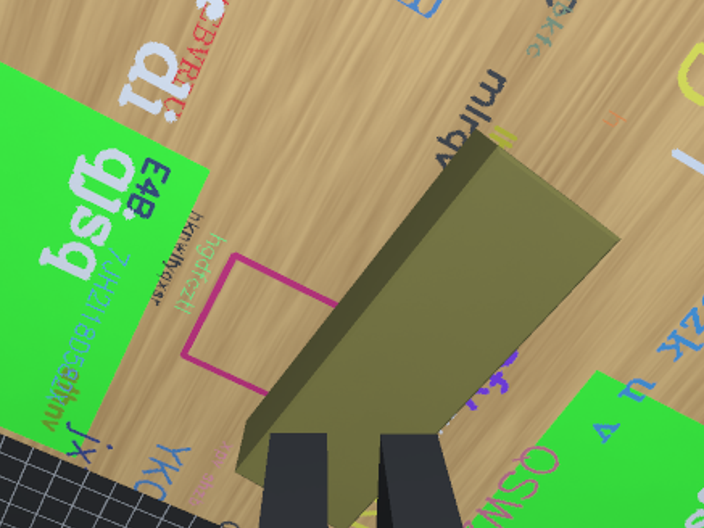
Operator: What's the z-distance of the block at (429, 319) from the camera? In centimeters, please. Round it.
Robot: Approximately 16cm.
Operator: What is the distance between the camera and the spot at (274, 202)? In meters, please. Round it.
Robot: Approximately 0.18m.
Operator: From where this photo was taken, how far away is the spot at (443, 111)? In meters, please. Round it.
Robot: Approximately 0.17m.
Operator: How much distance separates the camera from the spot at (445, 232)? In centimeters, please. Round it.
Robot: Approximately 15cm.
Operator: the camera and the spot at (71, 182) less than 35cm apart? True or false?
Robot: True.
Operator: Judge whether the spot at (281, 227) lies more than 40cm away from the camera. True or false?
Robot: False.
